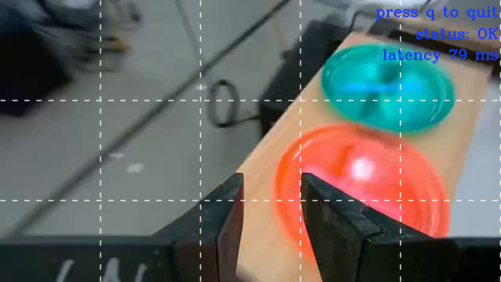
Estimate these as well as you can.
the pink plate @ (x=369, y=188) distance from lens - 253 millimetres
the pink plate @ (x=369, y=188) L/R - right
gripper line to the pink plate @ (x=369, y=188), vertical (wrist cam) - down by 73 millimetres
